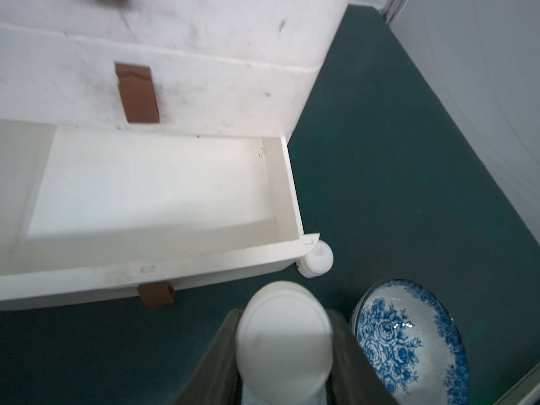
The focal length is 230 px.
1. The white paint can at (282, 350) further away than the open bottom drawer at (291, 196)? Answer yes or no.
no
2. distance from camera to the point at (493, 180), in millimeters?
~386 mm
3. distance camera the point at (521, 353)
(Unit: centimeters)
~27 cm
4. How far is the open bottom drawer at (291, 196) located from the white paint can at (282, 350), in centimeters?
~14 cm
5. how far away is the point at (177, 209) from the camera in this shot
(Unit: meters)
~0.25 m
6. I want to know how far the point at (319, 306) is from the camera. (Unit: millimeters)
~85 mm
